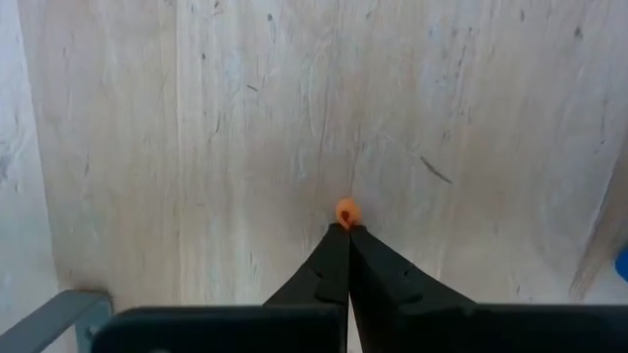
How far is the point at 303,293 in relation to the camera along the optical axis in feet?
0.202

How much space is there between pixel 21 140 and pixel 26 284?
0.180 feet

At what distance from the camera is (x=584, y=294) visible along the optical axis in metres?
0.108

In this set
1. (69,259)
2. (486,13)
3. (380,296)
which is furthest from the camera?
(69,259)

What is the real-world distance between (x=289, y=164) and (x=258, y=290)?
48 mm

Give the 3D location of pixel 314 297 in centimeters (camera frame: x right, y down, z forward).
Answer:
(0.0, 2.3, 6.0)

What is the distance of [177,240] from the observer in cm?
11.0

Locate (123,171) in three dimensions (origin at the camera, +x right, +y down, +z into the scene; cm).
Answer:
(-6.2, -0.2, 10.5)

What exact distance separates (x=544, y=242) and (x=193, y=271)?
4.70 inches

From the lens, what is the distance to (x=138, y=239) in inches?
4.38

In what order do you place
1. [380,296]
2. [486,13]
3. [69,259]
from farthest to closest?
[69,259] > [486,13] > [380,296]

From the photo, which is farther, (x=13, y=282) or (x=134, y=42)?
(x=13, y=282)

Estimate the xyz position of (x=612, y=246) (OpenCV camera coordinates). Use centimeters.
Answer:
(9.8, 2.3, 10.3)

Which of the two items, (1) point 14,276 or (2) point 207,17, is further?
(1) point 14,276

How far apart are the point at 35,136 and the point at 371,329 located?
11.8 centimetres

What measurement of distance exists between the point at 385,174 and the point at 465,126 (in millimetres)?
28

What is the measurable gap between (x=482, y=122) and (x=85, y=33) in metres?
0.120

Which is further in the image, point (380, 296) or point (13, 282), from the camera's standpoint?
point (13, 282)

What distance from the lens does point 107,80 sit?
0.098m

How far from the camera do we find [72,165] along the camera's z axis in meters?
0.105

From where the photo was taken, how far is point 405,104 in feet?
0.312

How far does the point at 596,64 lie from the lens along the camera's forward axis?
0.294 feet

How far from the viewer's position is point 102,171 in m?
0.105
